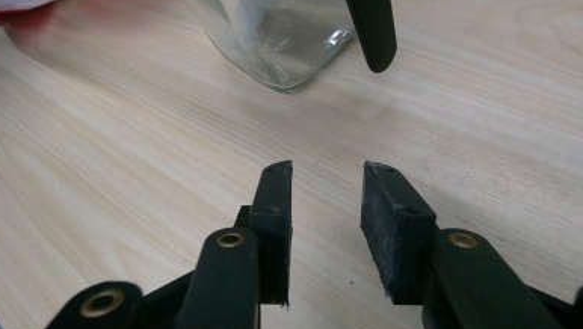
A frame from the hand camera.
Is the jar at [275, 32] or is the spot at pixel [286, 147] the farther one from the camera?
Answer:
The more distant is the jar at [275, 32].
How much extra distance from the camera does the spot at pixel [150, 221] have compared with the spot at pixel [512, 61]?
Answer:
Roughly 24 mm.
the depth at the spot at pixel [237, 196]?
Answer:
About 156 mm.
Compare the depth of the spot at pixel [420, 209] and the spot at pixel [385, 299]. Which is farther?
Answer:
The spot at pixel [385, 299] is the more distant one.
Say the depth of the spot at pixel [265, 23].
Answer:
Its depth is about 196 mm.
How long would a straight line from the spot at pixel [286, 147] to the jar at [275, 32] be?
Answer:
Close to 75 mm.
